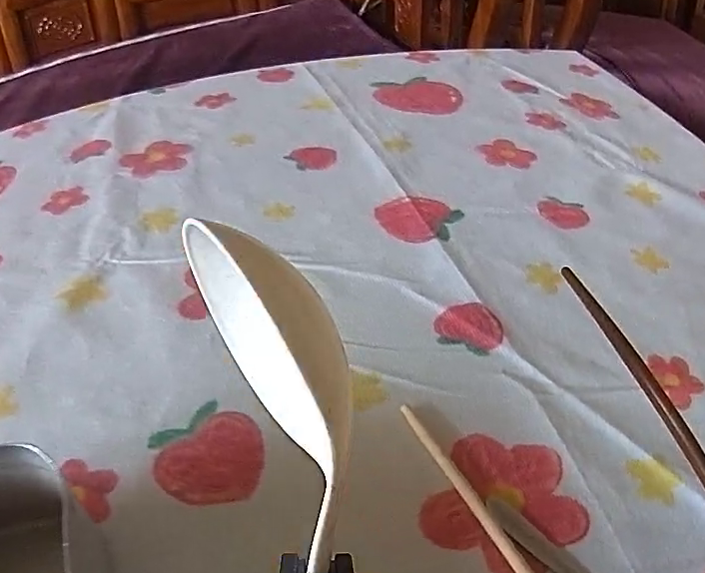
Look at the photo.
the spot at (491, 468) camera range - 24.8 cm
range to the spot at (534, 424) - 26.5 cm
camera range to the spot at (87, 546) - 18.0 cm
